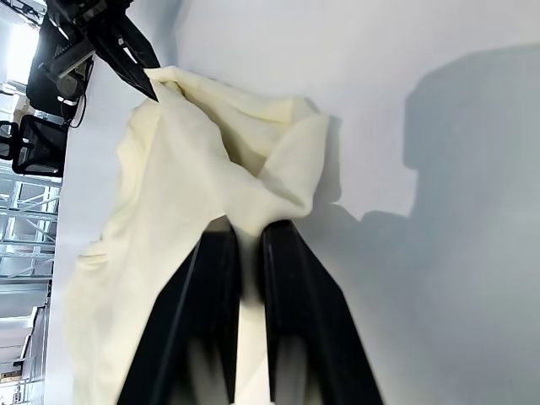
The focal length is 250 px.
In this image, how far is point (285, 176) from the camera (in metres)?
0.095

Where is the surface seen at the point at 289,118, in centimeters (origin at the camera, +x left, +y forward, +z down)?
(-0.9, 11.5, -4.3)

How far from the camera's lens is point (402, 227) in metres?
0.082

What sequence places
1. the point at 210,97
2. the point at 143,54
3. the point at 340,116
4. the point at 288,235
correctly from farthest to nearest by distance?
the point at 143,54 → the point at 210,97 → the point at 340,116 → the point at 288,235

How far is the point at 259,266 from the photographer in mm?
76

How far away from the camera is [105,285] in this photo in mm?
254

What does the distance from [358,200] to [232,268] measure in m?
0.052

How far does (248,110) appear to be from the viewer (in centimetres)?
12.8

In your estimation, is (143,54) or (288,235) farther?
(143,54)

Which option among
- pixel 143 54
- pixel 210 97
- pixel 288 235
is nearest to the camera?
pixel 288 235

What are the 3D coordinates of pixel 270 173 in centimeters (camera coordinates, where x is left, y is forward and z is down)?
(0.0, 9.8, -1.6)

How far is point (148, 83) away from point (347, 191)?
195 millimetres

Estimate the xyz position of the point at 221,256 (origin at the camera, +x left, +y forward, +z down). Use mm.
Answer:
(13, 67, 11)

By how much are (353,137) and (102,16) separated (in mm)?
227

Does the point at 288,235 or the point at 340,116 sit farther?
the point at 340,116

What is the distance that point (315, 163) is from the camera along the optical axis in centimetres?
9.8

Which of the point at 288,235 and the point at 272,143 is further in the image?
the point at 272,143

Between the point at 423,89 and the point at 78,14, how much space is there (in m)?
0.239

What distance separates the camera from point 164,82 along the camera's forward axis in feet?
0.586

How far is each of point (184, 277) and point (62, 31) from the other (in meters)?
0.249

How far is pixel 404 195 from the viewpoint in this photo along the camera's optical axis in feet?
0.273

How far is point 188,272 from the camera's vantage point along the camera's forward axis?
0.066 m
